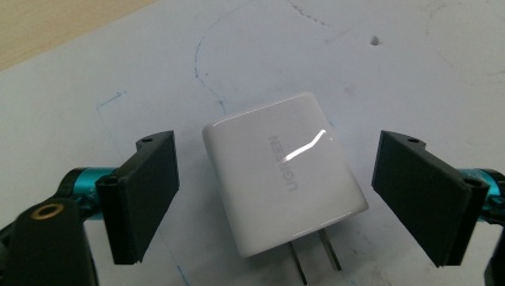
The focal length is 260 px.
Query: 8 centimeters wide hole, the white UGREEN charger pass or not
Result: Yes.
